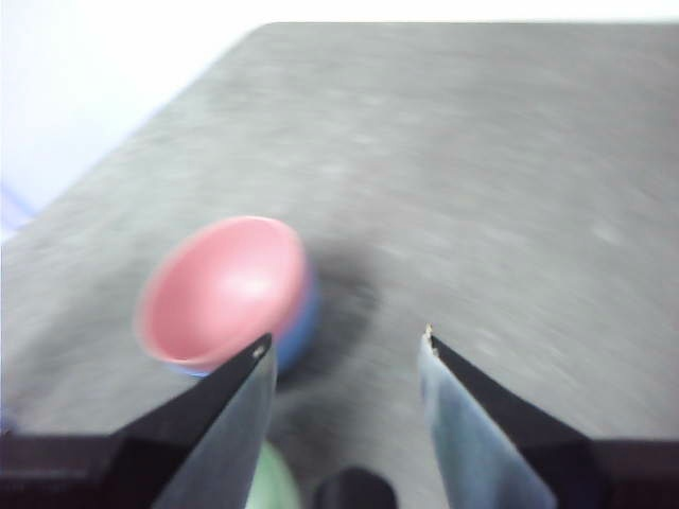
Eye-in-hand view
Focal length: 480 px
**Estimate, in the real 3D scene, the distance from the spot at 242,181 to the spot at 221,136.**
The distance is about 13.9 cm.

**I need to know: is the spot at 5,296 over 30 cm from the camera?**
Yes

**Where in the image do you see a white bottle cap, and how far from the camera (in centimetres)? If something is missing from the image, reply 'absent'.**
absent

